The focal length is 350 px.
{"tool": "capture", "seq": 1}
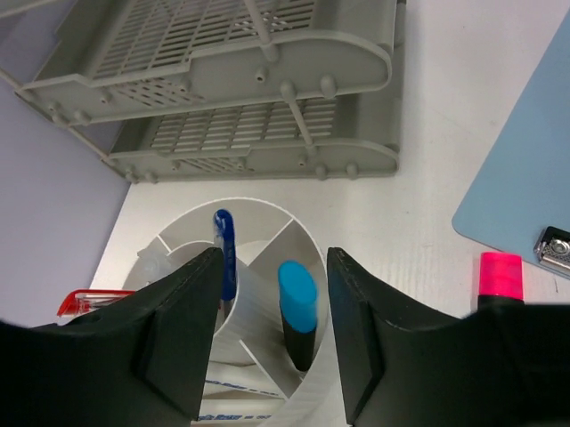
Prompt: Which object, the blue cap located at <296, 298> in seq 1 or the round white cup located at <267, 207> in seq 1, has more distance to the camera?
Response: round white cup

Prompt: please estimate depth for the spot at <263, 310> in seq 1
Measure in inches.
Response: 8.0

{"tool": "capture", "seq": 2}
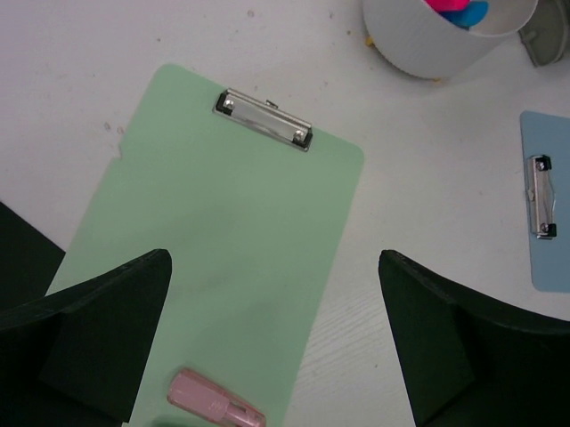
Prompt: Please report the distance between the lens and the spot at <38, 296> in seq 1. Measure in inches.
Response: 12.8

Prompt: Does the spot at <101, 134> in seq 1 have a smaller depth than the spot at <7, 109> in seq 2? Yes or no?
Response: no

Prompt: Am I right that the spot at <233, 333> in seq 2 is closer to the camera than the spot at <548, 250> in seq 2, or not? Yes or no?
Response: yes

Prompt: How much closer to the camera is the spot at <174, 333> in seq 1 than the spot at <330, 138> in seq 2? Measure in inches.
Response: 10.5

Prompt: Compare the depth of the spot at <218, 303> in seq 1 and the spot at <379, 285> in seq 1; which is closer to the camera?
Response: spot at <379, 285> in seq 1

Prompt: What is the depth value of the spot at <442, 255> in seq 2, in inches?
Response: 14.3

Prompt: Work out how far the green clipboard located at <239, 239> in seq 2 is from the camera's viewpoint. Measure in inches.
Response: 12.5

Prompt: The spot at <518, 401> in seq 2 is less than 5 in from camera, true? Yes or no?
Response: yes

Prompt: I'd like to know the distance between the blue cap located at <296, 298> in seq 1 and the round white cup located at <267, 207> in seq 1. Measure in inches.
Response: 3.5

